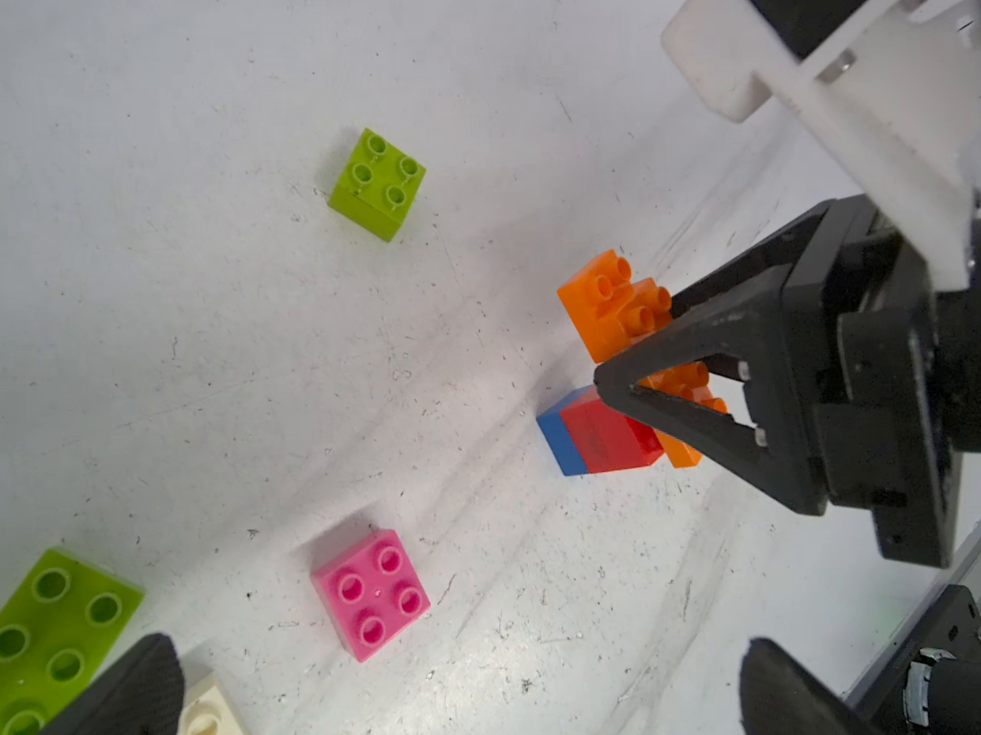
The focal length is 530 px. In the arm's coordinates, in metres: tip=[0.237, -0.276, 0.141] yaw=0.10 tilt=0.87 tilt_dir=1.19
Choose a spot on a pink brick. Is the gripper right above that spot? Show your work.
Pink brick: at (370, 593)
Spot straight below the gripper: (313, 593)
Gap right in the image ≈ 0.019 m
Gap up in the image ≈ -0.001 m
Image right, in the arm's axes = (cos(yaw), sin(yaw)) = (cos(0.10), sin(0.10)) = (0.995, 0.100)
Image up, in the arm's axes = (-sin(yaw), cos(yaw)) = (-0.100, 0.995)
Move = gap right × image right + gap up × image up = 0.019 × (0.995, 0.100) + (-0.001) × (-0.100, 0.995) = (0.019, 0.001) m
New position = tip + move = (0.237, -0.276) + (0.019, 0.001) = (0.256, -0.275) m
Distance to move = √(0.019² + 0.001²) = 0.019 m
Lined up (within 0.02 m)? 0.019 < 0.02, so yes
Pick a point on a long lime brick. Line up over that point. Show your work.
Long lime brick: at (7, 678)
Spot straight below the gripper: (313, 593)
Gap right in the image ≈ -0.084 m
Gap up in the image ≈ -0.017 m
Image right, in the arm's axes = (cos(yaw), sin(yaw)) = (cos(0.10), sin(0.10)) = (0.995, 0.100)
Image up, in the arm's axes = (-sin(yaw), cos(yaw)) = (-0.100, 0.995)
Move = gap right × image right + gap up × image up = -0.084 × (0.995, 0.100) + (-0.017) × (-0.100, 0.995) = (-0.082, -0.025) m
New position = tip + move = (0.237, -0.276) + (-0.082, -0.025) = (0.155, -0.301) m
Distance to move = √((-0.082)² + (-0.025)²) = 0.086 m
Lined up before the move (within 0.02 m)? 0.086 ≥ 0.02, so no
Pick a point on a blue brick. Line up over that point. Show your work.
Blue brick: at (553, 436)
Spot straight below the gripper: (313, 593)
Gap right in the image ≈ 0.110 m
Gap up in the image ≈ 0.059 m
Image right, in the arm's axes = (cos(yaw), sin(yaw)) = (cos(0.10), sin(0.10)) = (0.995, 0.100)
Image up, in the arm's axes = (-sin(yaw), cos(yaw)) = (-0.100, 0.995)
Move = gap right × image right + gap up × image up = 0.110 × (0.995, 0.100) + 0.059 × (-0.100, 0.995) = (0.104, 0.070) m
New position = tip + move = (0.237, -0.276) + (0.104, 0.070) = (0.341, -0.206) m
Distance to move = √(0.104² + 0.070²) = 0.125 m
Lined up before the move (within 0.02 m)? 0.125 ≥ 0.02, so no
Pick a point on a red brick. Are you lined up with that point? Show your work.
Red brick: at (608, 439)
Spot straight below the gripper: (313, 593)
Gap right in the image ≈ 0.114 m
Gap up in the image ≈ 0.054 m
Image right, in the arm's axes = (cos(yaw), sin(yaw)) = (cos(0.10), sin(0.10)) = (0.995, 0.100)
Image up, in the arm's axes = (-sin(yaw), cos(yaw)) = (-0.100, 0.995)
Move = gap right × image right + gap up × image up = 0.114 × (0.995, 0.100) + 0.054 × (-0.100, 0.995) = (0.108, 0.065) m
New position = tip + move = (0.237, -0.276) + (0.108, 0.065) = (0.345, -0.211) m
Distance to move = √(0.108² + 0.065²) = 0.126 m
Lined up (within 0.02 m)? 0.126 ≥ 0.02, so no
